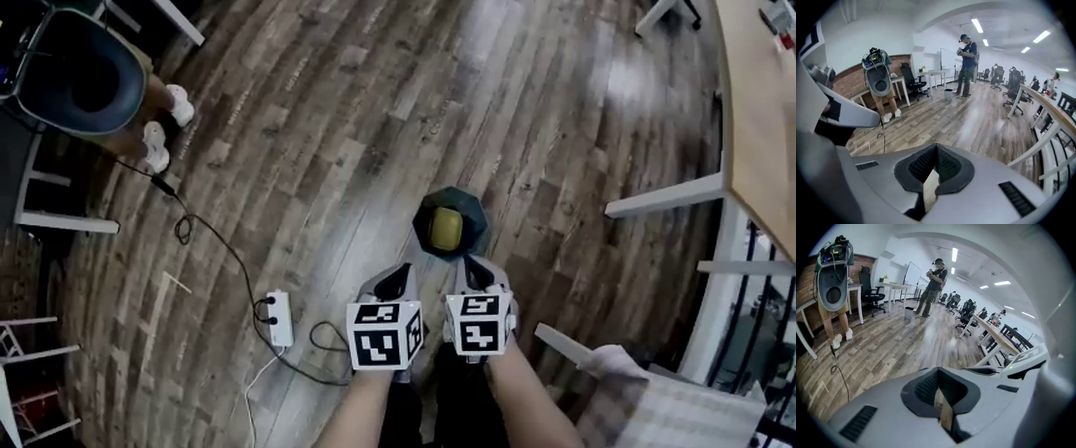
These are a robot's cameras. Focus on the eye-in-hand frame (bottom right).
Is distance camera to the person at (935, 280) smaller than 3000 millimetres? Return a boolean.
True

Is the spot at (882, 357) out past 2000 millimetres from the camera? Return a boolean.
False

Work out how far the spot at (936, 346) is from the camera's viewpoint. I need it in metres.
I'd say 1.290 metres.

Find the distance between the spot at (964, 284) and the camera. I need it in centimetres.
480.8 centimetres, roughly.

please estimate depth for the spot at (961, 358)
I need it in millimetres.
Maybe 1253 millimetres.

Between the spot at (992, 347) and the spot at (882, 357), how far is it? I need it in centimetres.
I get 242.3 centimetres.

